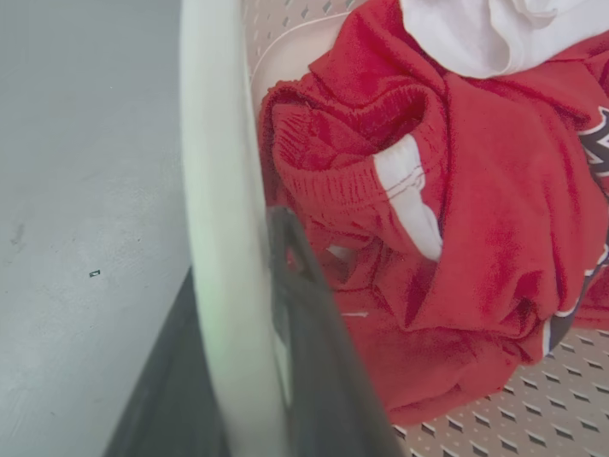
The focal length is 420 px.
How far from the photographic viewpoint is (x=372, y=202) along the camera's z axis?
20.5 centimetres

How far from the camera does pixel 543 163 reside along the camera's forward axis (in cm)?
21.8

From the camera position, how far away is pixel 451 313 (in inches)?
8.84

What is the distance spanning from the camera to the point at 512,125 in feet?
0.728

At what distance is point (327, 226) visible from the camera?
0.228m

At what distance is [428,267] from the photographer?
0.226 meters

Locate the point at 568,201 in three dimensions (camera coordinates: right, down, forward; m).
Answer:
(0.136, -0.015, 0.225)

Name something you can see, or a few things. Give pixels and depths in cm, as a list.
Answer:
- red jersey [488, 199]: 21.0 cm

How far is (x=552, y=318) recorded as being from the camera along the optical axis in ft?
0.795

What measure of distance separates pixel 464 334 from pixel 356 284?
63 millimetres

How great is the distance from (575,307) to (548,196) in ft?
0.196

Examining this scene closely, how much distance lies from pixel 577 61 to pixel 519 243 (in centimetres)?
13.8

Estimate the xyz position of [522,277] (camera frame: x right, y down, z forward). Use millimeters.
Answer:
(111, 24, 226)

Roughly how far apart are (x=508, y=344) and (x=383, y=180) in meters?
0.127

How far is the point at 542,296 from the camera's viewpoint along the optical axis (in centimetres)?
22.2
